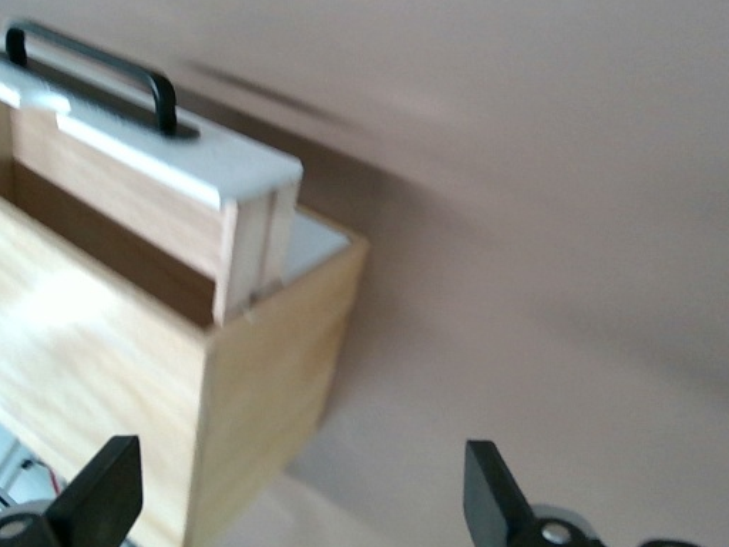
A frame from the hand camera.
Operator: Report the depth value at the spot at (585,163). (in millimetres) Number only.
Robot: 373
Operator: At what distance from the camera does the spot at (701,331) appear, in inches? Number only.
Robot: 15
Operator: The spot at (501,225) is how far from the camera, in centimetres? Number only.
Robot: 42
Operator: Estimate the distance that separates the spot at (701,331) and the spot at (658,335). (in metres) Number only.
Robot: 0.03
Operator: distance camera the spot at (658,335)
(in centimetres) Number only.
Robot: 39
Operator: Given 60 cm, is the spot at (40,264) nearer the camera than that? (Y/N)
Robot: Y
